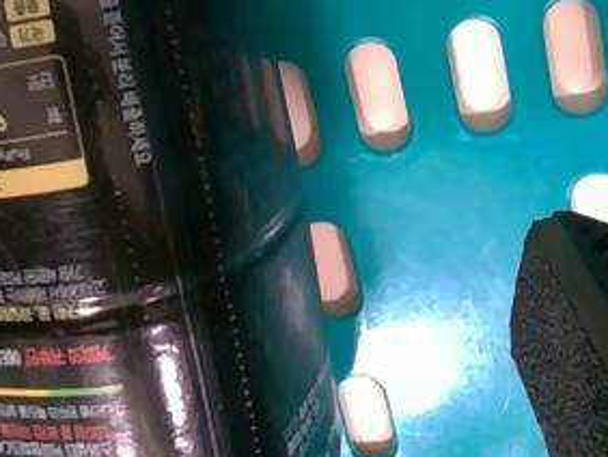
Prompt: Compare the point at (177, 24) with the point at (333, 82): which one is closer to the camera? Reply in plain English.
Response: Closer: the point at (177, 24)

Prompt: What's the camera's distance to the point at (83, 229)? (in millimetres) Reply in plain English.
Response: The point at (83, 229) sits about 109 millimeters away.

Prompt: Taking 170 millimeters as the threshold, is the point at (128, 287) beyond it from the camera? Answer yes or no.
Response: No.

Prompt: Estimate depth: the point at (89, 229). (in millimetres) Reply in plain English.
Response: Its depth is about 109 millimeters.

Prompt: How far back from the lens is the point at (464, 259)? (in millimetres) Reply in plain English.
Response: Somewhere near 174 millimeters.

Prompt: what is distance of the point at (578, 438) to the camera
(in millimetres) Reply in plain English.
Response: 99 millimeters or so.

